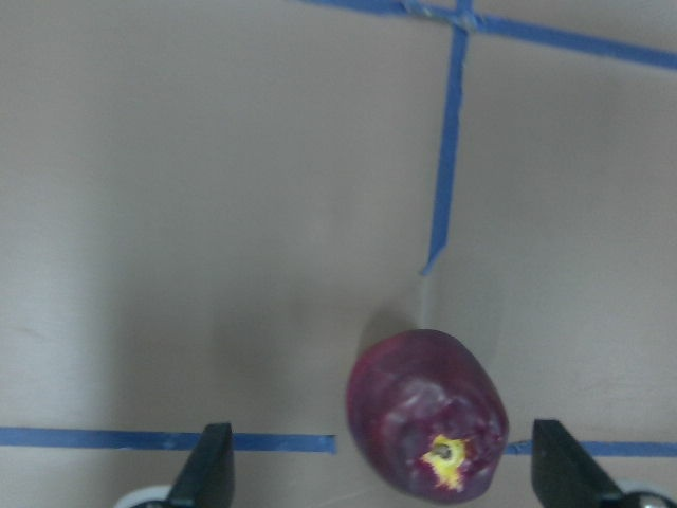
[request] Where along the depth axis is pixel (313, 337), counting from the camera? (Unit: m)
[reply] approximately 0.265 m
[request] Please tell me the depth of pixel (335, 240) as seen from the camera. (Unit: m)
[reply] approximately 0.263 m
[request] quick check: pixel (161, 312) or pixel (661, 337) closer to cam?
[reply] pixel (161, 312)
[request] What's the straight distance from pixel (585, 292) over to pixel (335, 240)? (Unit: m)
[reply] approximately 0.152 m
